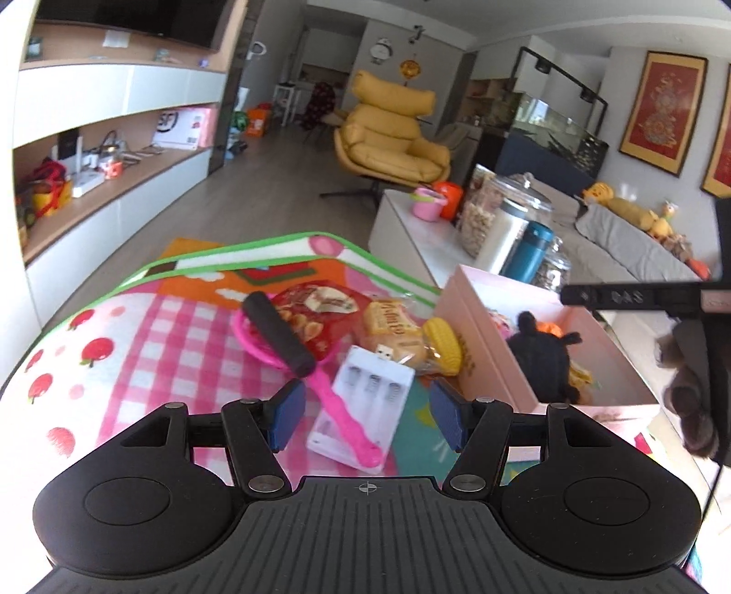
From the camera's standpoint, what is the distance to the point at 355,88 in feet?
7.207

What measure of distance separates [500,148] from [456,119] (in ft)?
10.364

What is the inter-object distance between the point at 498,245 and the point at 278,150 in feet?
10.617

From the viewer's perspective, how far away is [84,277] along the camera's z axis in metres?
0.925

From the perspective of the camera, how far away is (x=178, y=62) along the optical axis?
4.062ft

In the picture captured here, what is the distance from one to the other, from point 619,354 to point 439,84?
5844 millimetres

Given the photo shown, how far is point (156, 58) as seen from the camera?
105.1 cm

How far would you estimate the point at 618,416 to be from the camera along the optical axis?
0.733ft

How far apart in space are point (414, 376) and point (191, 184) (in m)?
2.058

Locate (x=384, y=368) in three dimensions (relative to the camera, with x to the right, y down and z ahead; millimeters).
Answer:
(13, 46, 229)

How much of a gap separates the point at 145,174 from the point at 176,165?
299 millimetres

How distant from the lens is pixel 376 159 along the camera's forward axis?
189.1cm

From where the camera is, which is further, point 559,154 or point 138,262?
point 559,154

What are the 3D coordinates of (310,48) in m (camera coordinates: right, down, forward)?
(-0.974, -4.470, 4.788)

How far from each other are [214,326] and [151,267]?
12.3cm

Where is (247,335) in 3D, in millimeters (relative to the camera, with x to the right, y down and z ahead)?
(-83, 24, 230)

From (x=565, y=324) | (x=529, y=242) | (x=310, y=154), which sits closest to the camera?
(x=565, y=324)

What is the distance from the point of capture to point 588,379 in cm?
28.8

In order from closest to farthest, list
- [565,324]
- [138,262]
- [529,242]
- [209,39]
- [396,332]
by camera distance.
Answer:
[396,332] < [565,324] < [529,242] < [138,262] < [209,39]

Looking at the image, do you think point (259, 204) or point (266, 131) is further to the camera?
point (266, 131)

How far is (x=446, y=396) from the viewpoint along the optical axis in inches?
4.44

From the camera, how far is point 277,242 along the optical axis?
1.346ft

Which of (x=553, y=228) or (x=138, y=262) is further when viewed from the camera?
(x=553, y=228)
